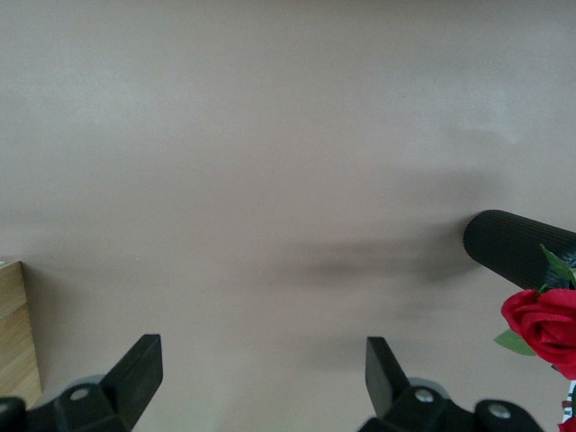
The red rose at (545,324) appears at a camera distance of 0.291 meters.
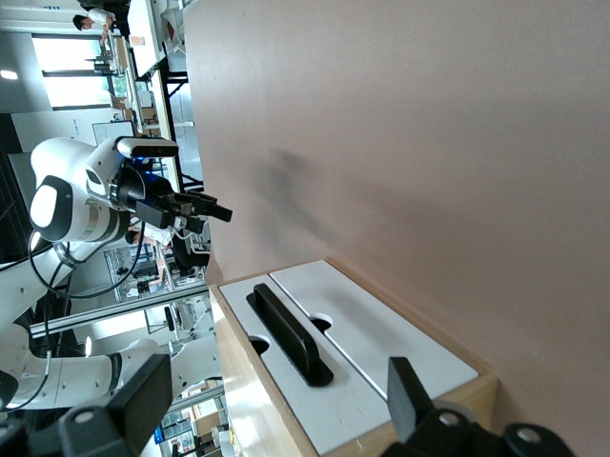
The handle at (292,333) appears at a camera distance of 0.404 meters.
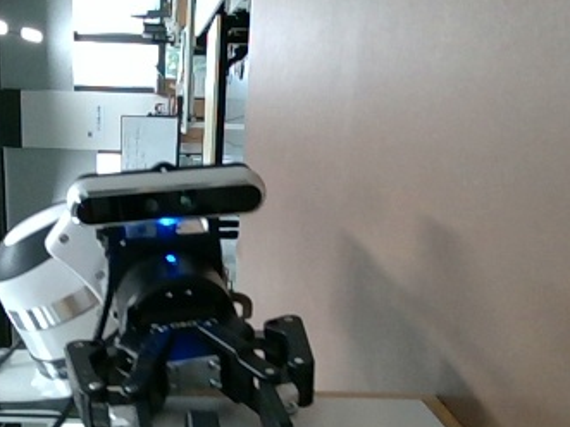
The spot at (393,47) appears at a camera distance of 0.541 meters.
